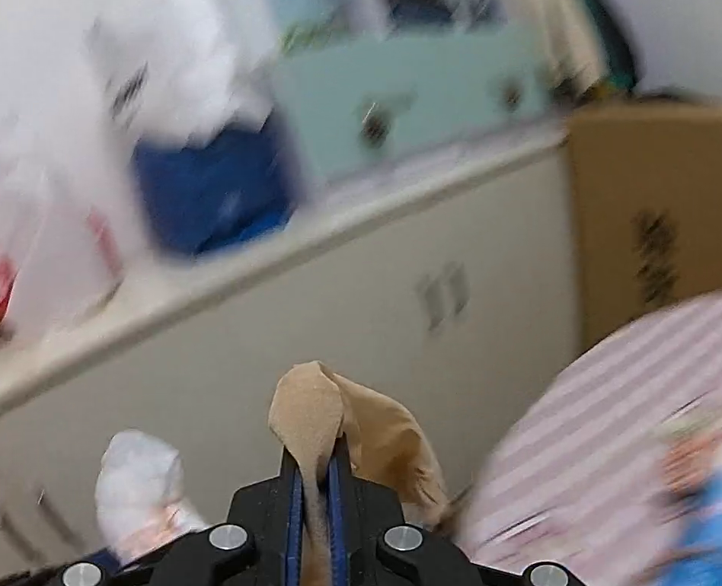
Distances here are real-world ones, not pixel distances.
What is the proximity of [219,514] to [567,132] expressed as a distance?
1084 mm

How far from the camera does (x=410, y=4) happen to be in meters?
0.864

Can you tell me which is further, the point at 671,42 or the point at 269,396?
the point at 671,42

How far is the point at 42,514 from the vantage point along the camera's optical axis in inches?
19.27

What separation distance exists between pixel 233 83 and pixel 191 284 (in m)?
0.335

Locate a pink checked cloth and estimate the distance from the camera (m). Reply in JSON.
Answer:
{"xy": [656, 408], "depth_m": 0.283}

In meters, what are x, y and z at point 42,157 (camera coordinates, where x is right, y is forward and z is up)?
(-0.495, 0.596, 0.226)

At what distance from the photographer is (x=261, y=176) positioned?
2.619 ft

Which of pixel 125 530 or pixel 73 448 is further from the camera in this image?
pixel 73 448

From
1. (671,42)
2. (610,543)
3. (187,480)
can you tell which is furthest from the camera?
(671,42)

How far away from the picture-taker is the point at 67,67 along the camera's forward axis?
80.1 cm

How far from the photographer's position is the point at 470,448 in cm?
101.9

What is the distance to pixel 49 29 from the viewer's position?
0.754 meters

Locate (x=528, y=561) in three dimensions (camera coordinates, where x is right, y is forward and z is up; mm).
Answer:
(93, 210, -140)

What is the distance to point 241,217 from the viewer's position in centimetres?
78.3

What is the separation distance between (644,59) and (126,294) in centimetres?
166.6

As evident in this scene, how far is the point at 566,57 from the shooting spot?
3.466 ft

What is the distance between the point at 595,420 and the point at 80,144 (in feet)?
3.409
